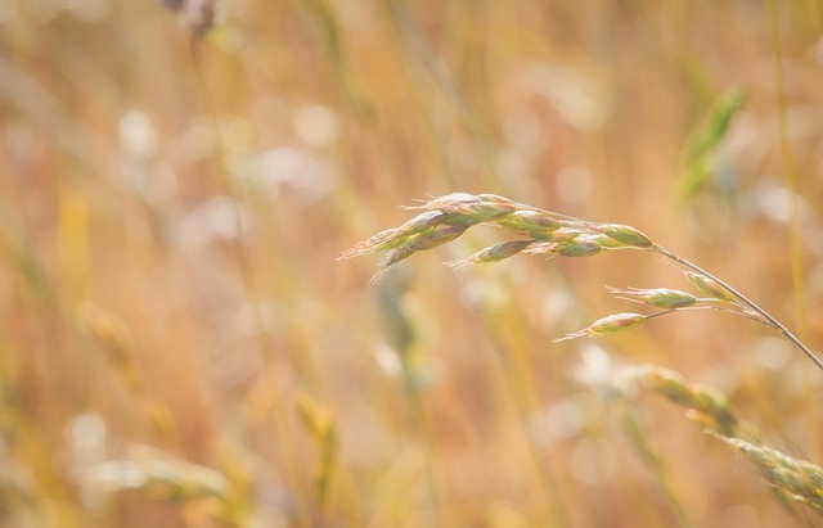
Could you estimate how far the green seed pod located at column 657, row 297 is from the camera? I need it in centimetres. Roughly 25.8 cm from the viewpoint.
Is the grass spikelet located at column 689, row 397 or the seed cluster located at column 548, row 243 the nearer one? The seed cluster is in front.
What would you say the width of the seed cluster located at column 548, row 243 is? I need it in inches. Around 1.0 in across.
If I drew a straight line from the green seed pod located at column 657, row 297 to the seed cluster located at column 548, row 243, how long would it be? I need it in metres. My estimate is 0.026 m.
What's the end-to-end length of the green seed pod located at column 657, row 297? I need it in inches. Around 0.7 in, longest side.
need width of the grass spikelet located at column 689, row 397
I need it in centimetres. Just about 0.6 cm.
